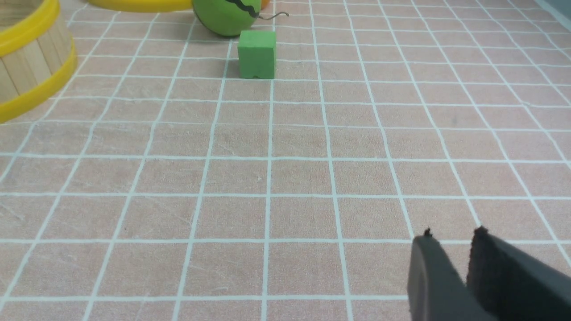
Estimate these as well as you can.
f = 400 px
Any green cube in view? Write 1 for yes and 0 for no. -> 1
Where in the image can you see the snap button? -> I don't see a snap button.
